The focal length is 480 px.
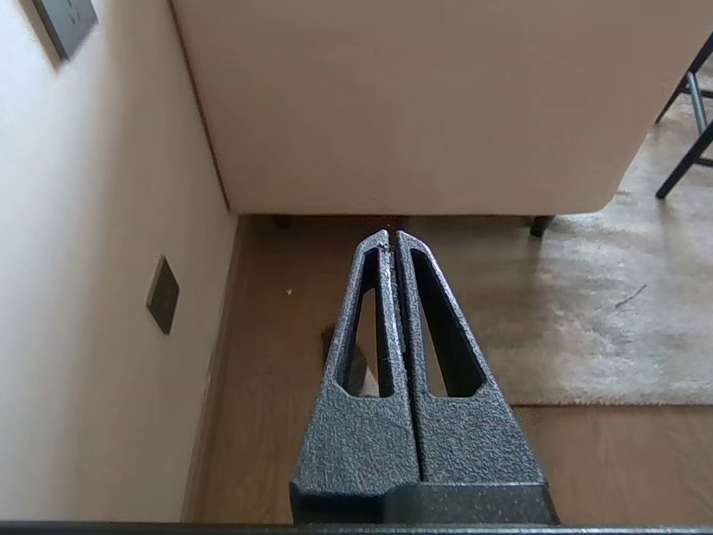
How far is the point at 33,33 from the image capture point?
1.306ft

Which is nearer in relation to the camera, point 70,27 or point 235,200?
point 70,27

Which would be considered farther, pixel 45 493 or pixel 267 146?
pixel 267 146

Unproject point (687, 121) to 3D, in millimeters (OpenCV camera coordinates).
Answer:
(1048, -462, 1544)

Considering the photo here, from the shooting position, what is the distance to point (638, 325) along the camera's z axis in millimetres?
1082

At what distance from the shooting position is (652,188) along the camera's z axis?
1356mm

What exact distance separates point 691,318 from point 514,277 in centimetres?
39.7

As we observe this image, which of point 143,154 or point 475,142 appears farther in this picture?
point 475,142

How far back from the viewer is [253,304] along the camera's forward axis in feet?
3.633

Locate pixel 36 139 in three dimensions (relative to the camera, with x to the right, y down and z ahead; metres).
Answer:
(-0.270, -0.108, 0.402)

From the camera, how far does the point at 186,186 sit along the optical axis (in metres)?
0.794

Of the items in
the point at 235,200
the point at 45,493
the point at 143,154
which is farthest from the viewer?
the point at 235,200

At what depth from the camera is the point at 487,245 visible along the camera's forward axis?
3.986ft

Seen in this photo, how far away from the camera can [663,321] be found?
1091mm

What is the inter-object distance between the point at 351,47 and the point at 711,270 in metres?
1.025

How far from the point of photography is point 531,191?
1.036 m

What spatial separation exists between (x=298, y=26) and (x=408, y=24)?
168 mm

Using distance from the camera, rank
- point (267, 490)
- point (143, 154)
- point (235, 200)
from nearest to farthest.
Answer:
point (143, 154)
point (267, 490)
point (235, 200)

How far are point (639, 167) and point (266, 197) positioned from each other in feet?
3.559

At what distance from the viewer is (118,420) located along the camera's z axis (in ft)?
1.801

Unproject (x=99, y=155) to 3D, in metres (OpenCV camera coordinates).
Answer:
(-0.273, -0.118, 0.509)

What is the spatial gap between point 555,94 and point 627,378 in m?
0.594

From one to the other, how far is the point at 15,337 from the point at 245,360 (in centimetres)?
66.2
